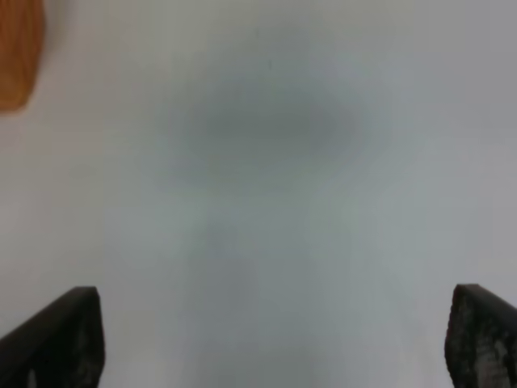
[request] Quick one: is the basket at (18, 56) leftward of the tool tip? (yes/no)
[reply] yes
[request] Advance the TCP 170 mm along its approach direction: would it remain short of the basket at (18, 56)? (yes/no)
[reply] yes
